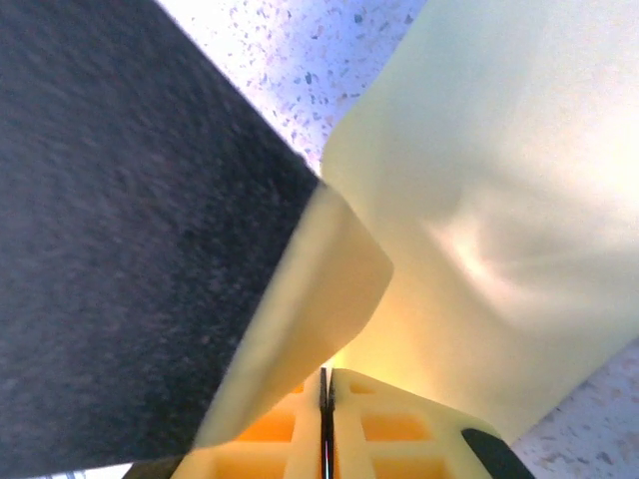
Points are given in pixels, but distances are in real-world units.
[INFO] point (176, 184) to point (443, 185) straight line: 88 millimetres
[INFO] point (514, 190) vs point (52, 123) farther: Point (514, 190)
[INFO] spatial distance point (623, 395) to point (611, 354): 8 millimetres
